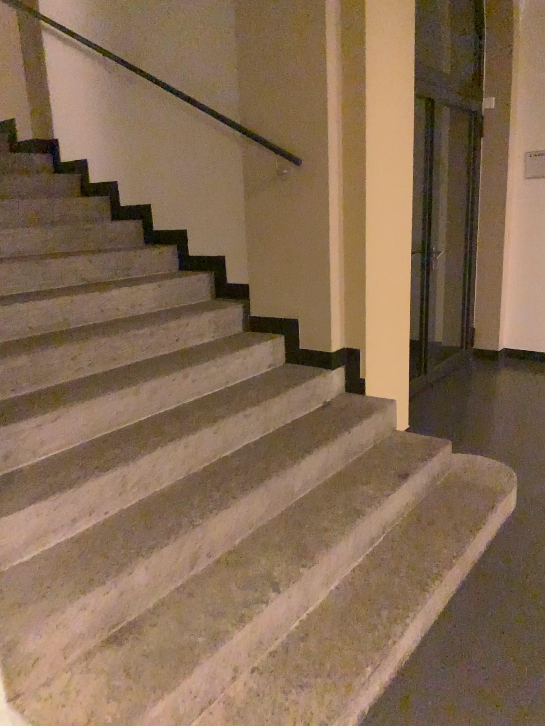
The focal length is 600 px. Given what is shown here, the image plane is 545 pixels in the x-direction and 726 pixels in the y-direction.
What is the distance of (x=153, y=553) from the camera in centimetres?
184

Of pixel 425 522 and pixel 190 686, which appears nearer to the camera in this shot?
pixel 190 686

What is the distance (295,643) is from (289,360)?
5.43ft

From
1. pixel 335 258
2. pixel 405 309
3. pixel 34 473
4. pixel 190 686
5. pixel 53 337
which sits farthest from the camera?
pixel 405 309

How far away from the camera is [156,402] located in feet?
8.41

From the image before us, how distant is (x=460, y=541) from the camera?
2.36 m

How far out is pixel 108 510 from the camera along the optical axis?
2.05m

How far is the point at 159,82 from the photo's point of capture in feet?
11.8

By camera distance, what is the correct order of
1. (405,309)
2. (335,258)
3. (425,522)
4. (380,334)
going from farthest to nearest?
(405,309) > (380,334) > (335,258) > (425,522)

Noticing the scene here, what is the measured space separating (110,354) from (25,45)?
9.22 feet

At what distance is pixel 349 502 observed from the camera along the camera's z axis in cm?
241

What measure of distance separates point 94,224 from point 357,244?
71.5 inches

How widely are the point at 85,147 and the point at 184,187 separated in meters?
0.98

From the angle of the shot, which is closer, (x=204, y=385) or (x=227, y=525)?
(x=227, y=525)

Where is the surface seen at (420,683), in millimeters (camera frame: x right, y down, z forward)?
(459, 1014, 1864)

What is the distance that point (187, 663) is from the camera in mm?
1592

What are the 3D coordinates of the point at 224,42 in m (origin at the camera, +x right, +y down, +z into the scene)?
(-0.26, -1.71, 3.30)

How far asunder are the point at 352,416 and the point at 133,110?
2369 mm

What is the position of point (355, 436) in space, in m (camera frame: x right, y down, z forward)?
(0.39, 0.38, 2.79)

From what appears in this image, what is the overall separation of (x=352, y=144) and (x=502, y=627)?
2208 mm

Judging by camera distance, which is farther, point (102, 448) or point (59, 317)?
point (59, 317)

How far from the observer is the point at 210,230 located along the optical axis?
11.9 feet

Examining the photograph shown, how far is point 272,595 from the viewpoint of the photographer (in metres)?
1.86
